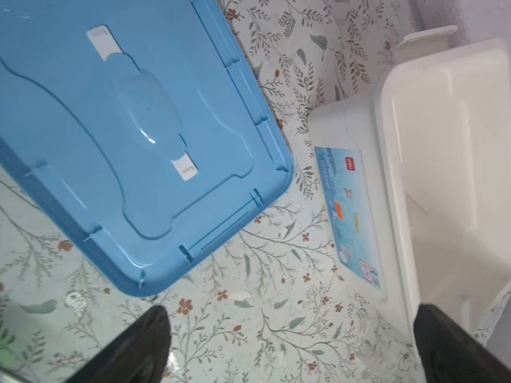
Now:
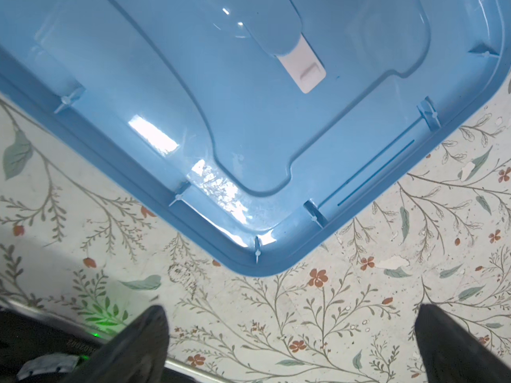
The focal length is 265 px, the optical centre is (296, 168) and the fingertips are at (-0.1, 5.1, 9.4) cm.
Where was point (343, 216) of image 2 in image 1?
[204, 255]
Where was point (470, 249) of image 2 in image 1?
[292, 286]
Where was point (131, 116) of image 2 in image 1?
[73, 184]
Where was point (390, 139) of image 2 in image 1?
[235, 210]
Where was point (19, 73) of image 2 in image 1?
[8, 153]
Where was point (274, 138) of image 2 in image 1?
[163, 204]
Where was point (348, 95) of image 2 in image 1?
[210, 184]
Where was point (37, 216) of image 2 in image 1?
out of view
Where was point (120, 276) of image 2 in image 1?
[21, 300]
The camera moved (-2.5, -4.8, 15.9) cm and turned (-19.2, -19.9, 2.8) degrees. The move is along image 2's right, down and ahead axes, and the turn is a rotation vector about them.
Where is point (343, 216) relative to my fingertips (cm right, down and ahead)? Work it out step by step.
Match in image 1: (204, 255)
Lens distortion: small, but non-square pixels can throw off triangulation
Depth by eye ≈ 19.8 cm
Right of the camera ≈ 3.5 cm
Down from the camera ≈ 3.3 cm
From the fingertips = (right, down, depth) − fingertips = (3.5, 3.3, 19.8) − (-0.1, 5.1, 9.4) = (3.6, -1.8, 10.4) cm
Between the fingers? no
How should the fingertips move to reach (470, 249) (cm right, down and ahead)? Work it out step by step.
Match in image 1: (292, 286)
Lens distortion: small
Without the rotation = (292, 286) rotated by (19.2, 19.9, -2.8) degrees = (388, 191)
Shift in x = 388 − 470 = -82 px
Pixels from centre = 388 − 296 = 92 px
Depth = (focal length × move right − pixels from centre × move ahead) / shift = (265 × (-2.5) − 92 × 15.9) / (-82) = (-662.5 − 1462.8) / (-82) = -2125.3 / (-82) = 25.9 cm
Right of the camera ≈ 17.1 cm
Down from the camera ≈ 7.4 cm
From the fingertips = (right, down, depth) − fingertips = (17.1, 7.4, 25.9) − (-0.1, 5.1, 9.4) = (17.2, 2.3, 16.5) cm
Between the fingers? no
